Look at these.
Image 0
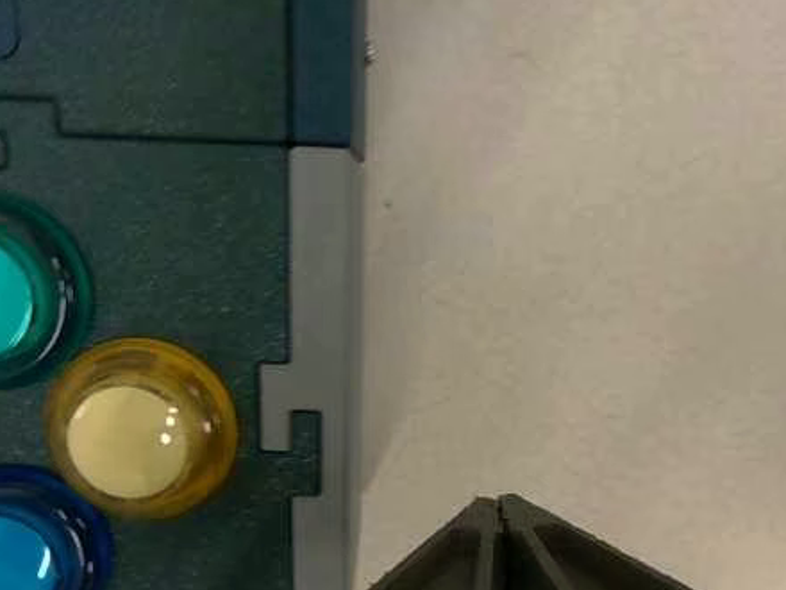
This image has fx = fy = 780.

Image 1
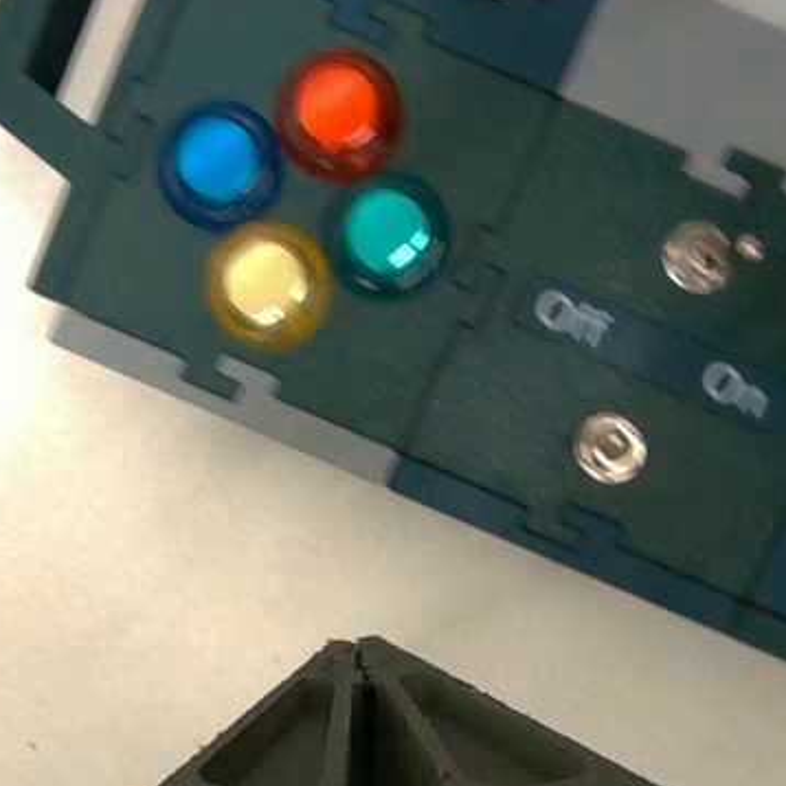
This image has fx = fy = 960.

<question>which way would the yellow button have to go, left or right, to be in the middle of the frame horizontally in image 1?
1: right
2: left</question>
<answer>1</answer>
